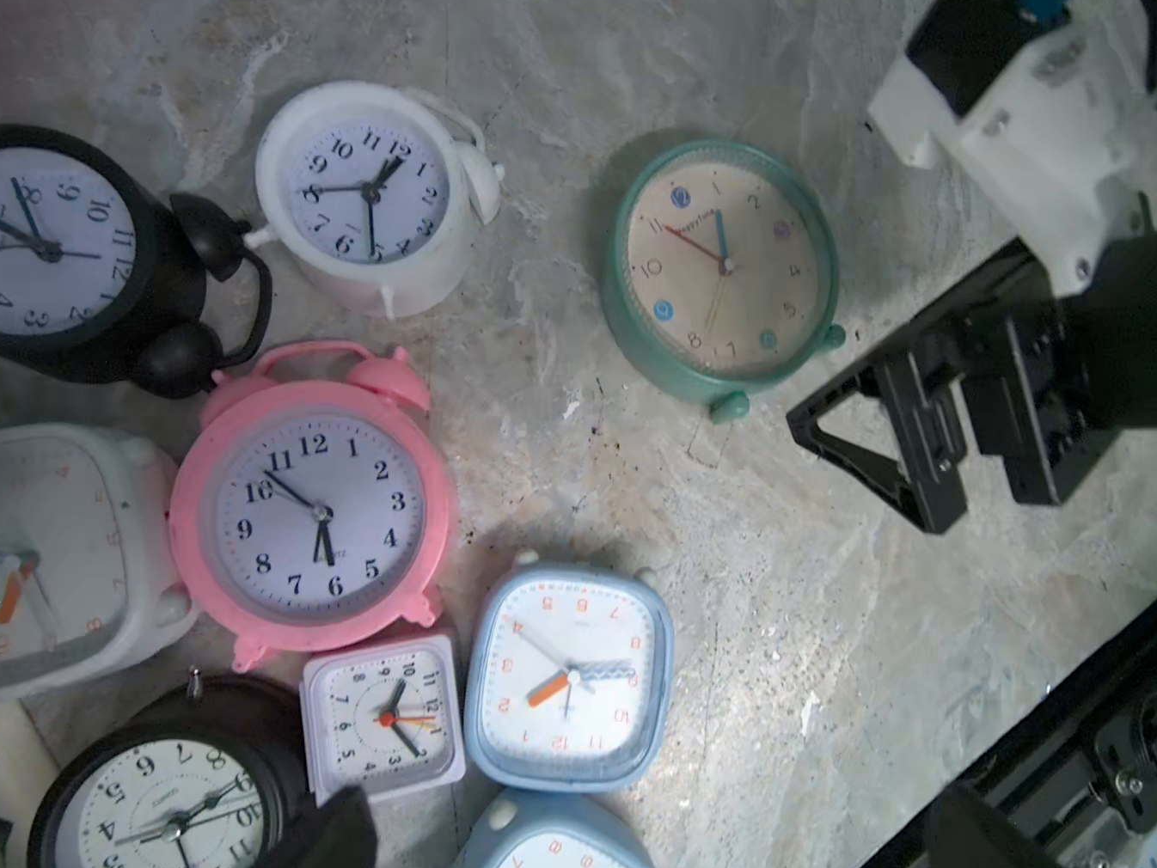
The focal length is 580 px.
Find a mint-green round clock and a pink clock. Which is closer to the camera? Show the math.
Mint-green round clock: at (723, 276), depth ≈ 30.5 cm
Pink clock: at (315, 494), depth ≈ 25.1 cm
Depths: 25.1 < 30.5
Closer to the camera: pink clock
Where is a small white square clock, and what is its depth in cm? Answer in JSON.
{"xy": [379, 691], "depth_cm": 25.5}
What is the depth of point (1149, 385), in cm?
16.7
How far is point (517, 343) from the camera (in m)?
0.30
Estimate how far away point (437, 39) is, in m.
0.31
